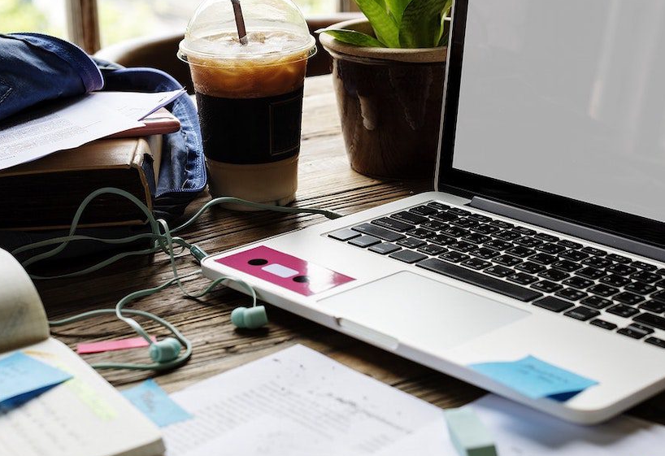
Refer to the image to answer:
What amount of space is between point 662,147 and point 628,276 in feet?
0.39

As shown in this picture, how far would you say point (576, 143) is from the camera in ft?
2.76

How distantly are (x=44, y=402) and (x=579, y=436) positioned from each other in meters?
0.32

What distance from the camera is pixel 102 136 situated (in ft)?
2.82

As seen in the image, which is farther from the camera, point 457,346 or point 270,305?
point 270,305

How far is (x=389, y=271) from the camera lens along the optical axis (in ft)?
2.59

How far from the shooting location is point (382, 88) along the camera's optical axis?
103 centimetres

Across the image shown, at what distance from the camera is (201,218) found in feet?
3.23

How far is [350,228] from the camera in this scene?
34.6 inches

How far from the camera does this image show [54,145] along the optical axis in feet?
2.78

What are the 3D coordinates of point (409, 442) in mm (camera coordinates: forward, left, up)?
(585, -45, -126)

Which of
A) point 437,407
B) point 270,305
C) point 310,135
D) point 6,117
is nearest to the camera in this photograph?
point 437,407

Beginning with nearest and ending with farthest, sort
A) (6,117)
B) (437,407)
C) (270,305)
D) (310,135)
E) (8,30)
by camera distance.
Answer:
1. (437,407)
2. (270,305)
3. (6,117)
4. (310,135)
5. (8,30)

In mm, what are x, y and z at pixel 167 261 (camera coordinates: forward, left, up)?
(883, 147, -29)

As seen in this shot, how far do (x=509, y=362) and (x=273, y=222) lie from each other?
385 mm

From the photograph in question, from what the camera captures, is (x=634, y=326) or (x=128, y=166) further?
(x=128, y=166)

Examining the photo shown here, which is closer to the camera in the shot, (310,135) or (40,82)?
(40,82)

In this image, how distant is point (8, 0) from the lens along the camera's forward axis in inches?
78.4

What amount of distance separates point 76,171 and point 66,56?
7.5 inches

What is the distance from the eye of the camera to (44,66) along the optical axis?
97cm

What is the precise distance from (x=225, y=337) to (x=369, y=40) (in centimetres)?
42

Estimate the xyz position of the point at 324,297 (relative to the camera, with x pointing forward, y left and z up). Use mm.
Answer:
(744, 6, -52)

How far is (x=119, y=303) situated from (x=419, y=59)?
1.35 ft
